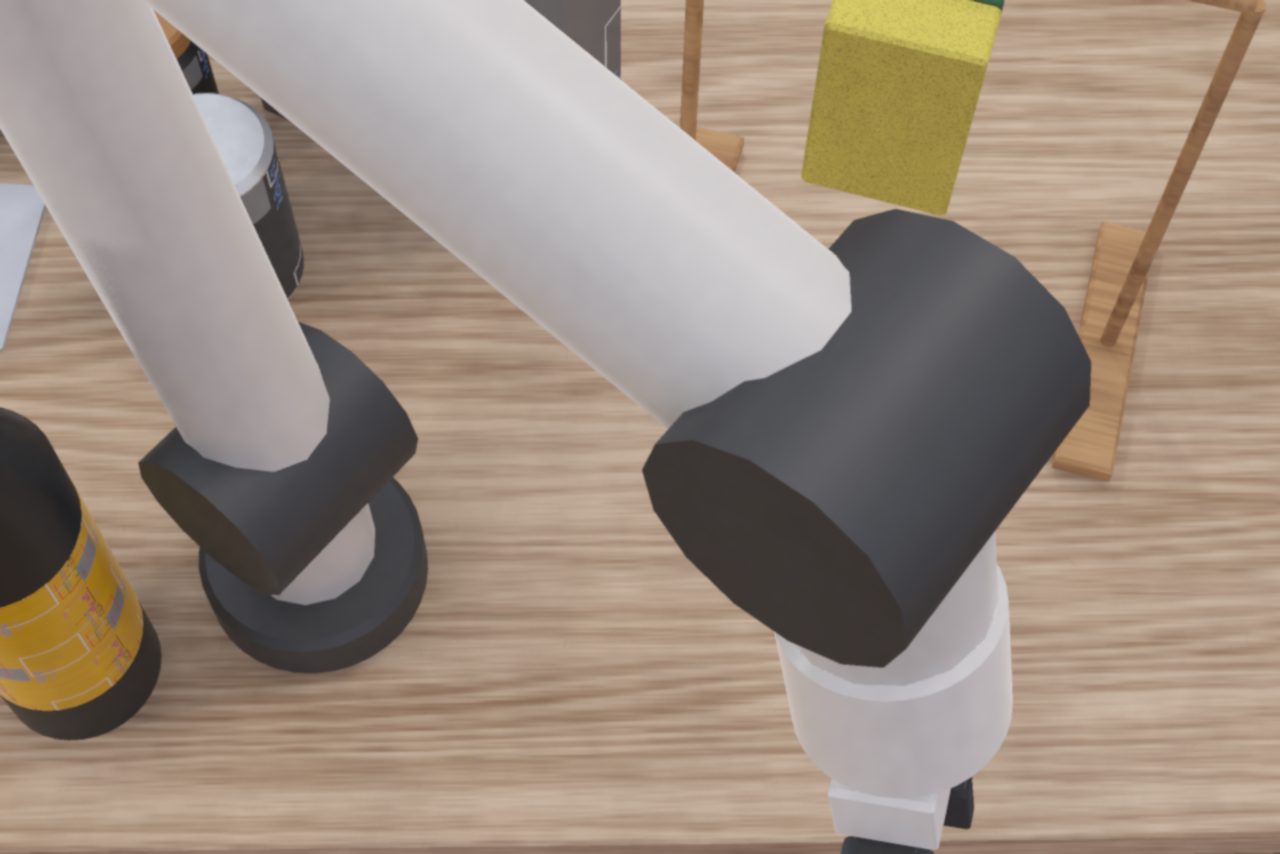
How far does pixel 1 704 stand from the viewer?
858 millimetres

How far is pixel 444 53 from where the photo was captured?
44.2cm

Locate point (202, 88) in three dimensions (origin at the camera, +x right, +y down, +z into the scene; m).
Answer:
(-0.233, -0.180, 0.948)

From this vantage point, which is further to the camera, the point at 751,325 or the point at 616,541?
the point at 616,541

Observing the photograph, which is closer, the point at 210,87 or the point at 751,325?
the point at 751,325

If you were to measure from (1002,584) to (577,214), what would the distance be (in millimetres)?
176

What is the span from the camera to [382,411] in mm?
771

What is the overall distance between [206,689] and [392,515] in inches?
4.83

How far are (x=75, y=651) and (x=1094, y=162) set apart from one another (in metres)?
0.623

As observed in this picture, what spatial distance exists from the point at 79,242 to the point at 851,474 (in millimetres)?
339

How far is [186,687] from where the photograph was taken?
863 mm

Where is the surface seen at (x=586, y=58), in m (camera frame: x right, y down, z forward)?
(-0.014, -0.095, 0.460)

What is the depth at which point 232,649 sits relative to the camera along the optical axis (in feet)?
2.864

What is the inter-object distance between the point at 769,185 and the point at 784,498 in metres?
0.615

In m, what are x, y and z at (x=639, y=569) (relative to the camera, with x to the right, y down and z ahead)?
(0.000, 0.072, 0.897)

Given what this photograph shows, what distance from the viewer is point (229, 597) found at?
849mm

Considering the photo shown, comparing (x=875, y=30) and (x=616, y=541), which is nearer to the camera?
(x=875, y=30)

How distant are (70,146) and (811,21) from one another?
0.591m

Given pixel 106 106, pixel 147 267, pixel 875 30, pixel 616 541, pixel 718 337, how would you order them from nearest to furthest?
pixel 718 337, pixel 106 106, pixel 147 267, pixel 875 30, pixel 616 541

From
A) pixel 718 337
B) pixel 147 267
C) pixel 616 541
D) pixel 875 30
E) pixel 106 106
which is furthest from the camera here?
pixel 616 541

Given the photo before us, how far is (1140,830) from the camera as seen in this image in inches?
32.78

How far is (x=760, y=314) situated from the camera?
17.42 inches

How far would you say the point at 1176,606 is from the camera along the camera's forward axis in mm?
890
